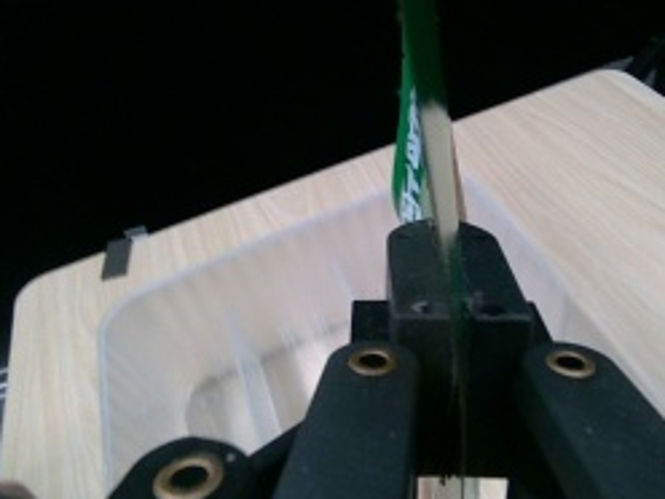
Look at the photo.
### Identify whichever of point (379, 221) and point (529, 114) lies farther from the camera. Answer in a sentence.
Seen from the camera, of point (379, 221) and point (529, 114) the further one is point (529, 114).

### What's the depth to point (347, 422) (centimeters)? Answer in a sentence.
The depth at point (347, 422) is 6 cm.

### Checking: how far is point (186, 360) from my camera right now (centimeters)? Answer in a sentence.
The distance between the lens and point (186, 360) is 39 cm.

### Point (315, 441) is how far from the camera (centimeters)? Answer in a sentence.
Seen from the camera, point (315, 441) lies at a depth of 6 cm.

